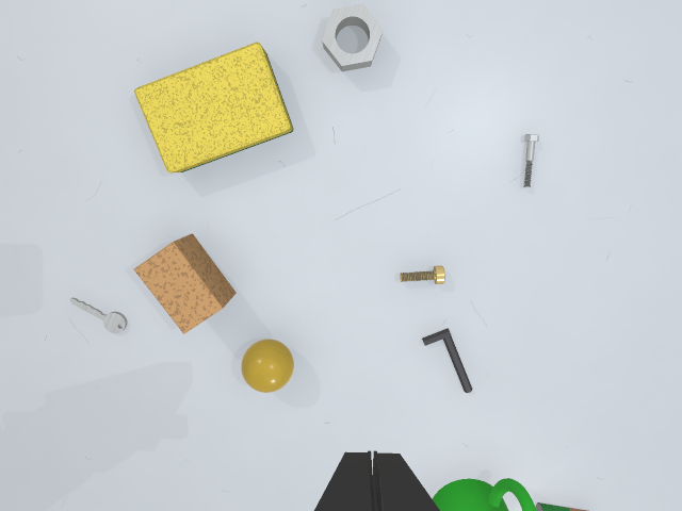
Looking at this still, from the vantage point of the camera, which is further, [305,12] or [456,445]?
[456,445]

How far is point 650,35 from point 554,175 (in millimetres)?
121

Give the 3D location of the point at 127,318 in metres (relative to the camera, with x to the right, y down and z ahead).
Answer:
(-0.183, 0.054, 0.388)

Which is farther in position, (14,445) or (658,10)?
(14,445)

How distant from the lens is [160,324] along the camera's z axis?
1.276 feet

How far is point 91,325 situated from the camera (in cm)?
39.0

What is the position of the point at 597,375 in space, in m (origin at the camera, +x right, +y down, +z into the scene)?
(0.222, 0.104, 0.394)

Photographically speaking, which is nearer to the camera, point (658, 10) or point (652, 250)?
point (658, 10)

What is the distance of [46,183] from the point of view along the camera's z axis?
0.367 metres

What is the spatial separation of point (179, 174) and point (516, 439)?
0.370 metres

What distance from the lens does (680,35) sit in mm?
341

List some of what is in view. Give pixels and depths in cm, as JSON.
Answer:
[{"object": "nut", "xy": [352, 19], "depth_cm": 32.9}, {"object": "bolt", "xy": [426, 276], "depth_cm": 36.8}, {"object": "ball", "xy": [268, 365], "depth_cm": 35.2}, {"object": "hex key", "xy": [453, 356], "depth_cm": 38.5}, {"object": "box", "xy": [185, 282], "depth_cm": 33.6}, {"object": "sponge", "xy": [214, 109], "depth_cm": 33.0}]

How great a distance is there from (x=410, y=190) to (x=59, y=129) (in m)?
0.283

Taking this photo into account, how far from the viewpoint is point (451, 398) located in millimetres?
399

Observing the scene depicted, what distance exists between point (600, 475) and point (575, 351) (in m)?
0.124

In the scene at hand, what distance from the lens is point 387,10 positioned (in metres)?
0.340

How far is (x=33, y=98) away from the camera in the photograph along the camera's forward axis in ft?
1.164

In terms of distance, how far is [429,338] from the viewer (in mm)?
383
